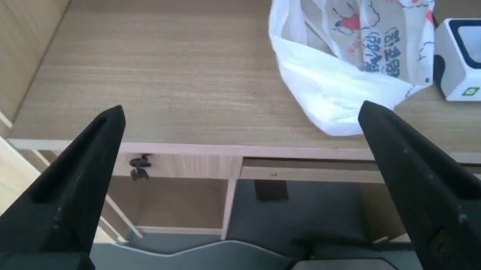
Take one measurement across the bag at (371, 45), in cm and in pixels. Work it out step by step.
Physical size ≈ 21.8 cm
Endpoints: (272, 45), (434, 45)
Size in the image = 434 − 272 = 162 px
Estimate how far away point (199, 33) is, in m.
0.51
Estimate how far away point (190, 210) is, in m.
0.95
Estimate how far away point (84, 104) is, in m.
0.42
